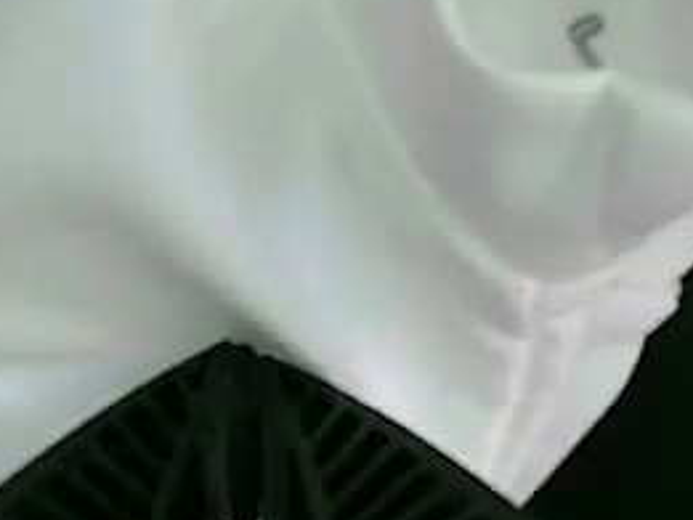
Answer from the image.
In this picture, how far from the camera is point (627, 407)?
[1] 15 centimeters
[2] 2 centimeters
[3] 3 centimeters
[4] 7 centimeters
[1]
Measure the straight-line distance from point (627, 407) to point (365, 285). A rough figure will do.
4 centimeters
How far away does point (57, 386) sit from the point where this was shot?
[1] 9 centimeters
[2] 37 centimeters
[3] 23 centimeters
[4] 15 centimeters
[4]
